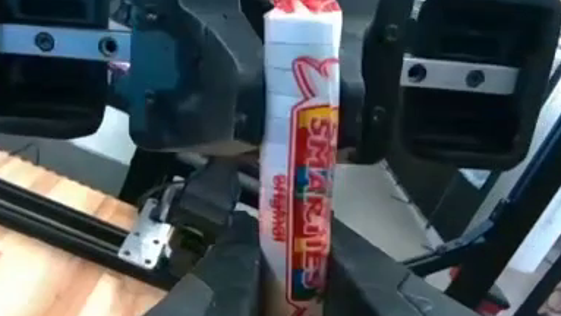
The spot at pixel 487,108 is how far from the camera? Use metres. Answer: 0.177 m
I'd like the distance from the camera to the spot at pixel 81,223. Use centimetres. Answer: 64.2 cm
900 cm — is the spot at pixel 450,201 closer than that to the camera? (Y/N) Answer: Y
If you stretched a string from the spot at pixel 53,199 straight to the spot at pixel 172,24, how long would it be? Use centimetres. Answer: 63.0 cm
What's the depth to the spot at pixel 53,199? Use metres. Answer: 0.670 m
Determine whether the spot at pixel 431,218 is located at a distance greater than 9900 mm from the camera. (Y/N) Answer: N
